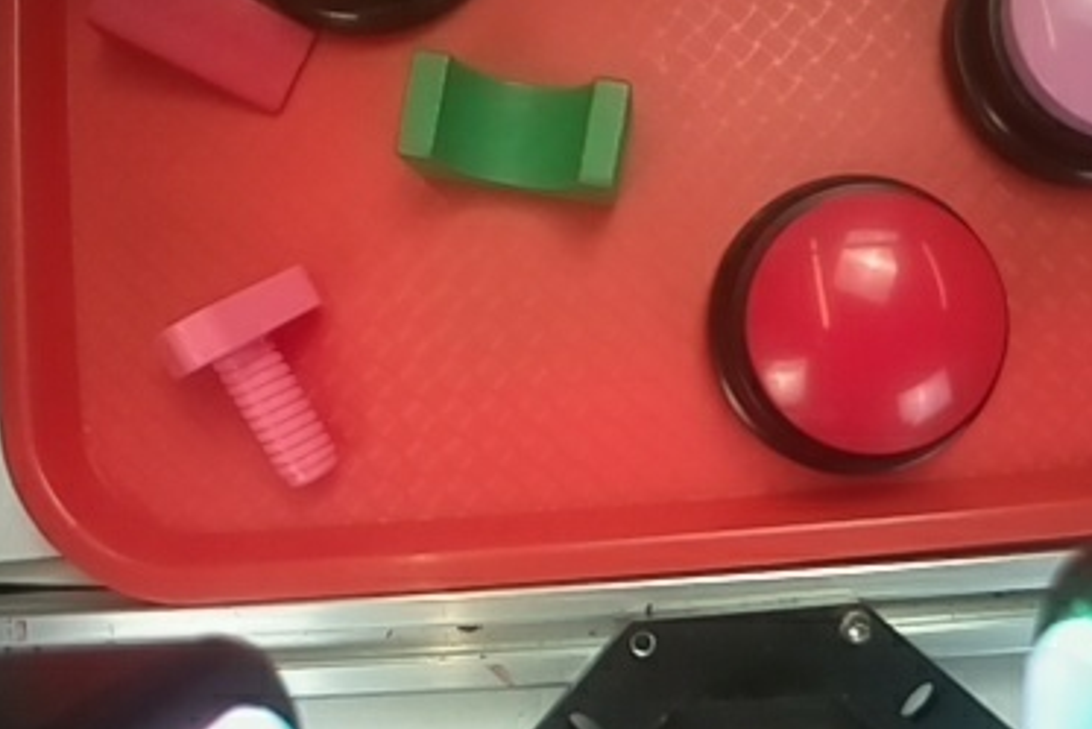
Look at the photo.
Suppose the green arch block at (516, 124) stays put and the bright pink bolt-shaped toy is blown away from it. Would the bright pink bolt-shaped toy drift to the right in the photo?
No
To approach the red wedge from the side away from the red button at (868, 314), do I come in from the left or right, in the camera view?
Left
To put the red wedge on the opposite side of the green arch block at (516, 124) in the camera's view, should it be moved left or right?
Right
A tight bounding box around the bright pink bolt-shaped toy must grow to also include the red button at (868, 314). Which side edge has to be pushed outward, the right or left one?
Right
